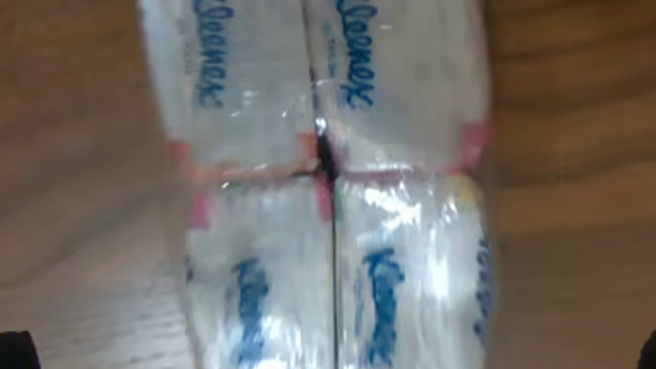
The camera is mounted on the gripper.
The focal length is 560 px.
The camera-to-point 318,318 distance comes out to 0.112 m.
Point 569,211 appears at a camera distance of 0.173 m.
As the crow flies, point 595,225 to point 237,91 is 0.125 m.
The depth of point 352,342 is 0.113 m.
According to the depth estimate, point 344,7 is 0.101 m from the camera.
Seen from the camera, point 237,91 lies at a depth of 0.107 m.
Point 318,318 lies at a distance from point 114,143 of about 0.101 m.
